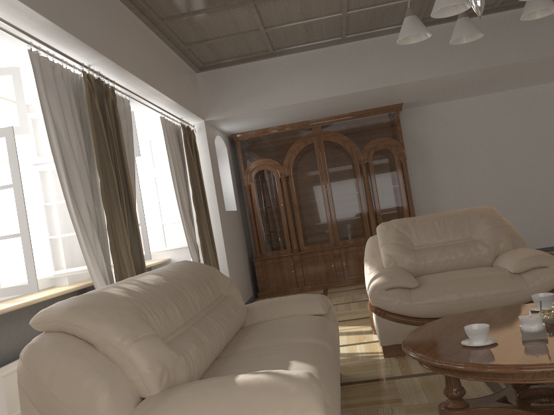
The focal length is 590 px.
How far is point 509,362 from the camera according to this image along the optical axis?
2.23 meters

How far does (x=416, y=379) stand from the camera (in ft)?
11.4

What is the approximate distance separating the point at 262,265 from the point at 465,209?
12.5 ft

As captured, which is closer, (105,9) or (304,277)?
(105,9)

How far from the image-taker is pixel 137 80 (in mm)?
4569

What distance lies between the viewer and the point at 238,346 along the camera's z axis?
2.95 meters

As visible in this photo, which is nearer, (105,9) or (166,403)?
(166,403)

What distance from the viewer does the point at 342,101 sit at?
6980mm

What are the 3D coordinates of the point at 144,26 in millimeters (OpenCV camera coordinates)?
(-1110, -1512, 4895)

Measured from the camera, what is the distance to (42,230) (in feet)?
15.3

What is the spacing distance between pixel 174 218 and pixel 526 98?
5.16 m

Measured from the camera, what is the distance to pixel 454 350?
2.52 metres

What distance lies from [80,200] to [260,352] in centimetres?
157

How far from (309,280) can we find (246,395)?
6.22 metres

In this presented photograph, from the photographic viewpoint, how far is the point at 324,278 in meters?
8.00

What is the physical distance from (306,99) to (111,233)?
347 centimetres

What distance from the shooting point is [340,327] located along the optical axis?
5.32 meters

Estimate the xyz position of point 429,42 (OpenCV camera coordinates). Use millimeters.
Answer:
(1657, -1793, 6481)

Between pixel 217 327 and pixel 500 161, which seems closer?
pixel 217 327

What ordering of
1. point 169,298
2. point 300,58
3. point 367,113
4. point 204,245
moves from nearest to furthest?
point 169,298, point 204,245, point 300,58, point 367,113

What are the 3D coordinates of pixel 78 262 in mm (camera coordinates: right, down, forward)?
(-1695, 468, 4964)

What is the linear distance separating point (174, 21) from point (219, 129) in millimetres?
2507

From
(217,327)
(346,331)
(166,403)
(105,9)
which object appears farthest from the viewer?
(346,331)
